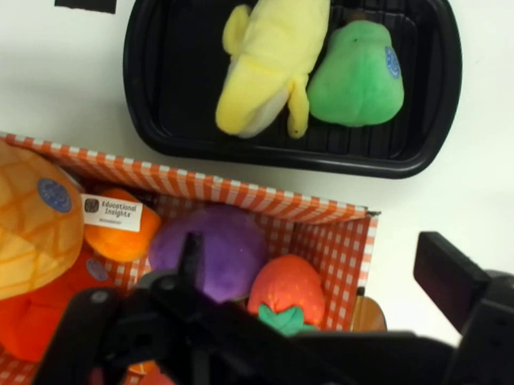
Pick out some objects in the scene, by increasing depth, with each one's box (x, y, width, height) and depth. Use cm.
1. red plush strawberry: [248, 255, 77, 81], 23.8 cm
2. purple plush toy: [148, 205, 120, 97], 26.2 cm
3. yellow plush banana: [216, 0, 114, 138], 26.4 cm
4. green plush pear: [307, 20, 97, 107], 26.7 cm
5. small orange plush fruit: [85, 188, 76, 74], 27.2 cm
6. black tray: [124, 0, 338, 178], 32.3 cm

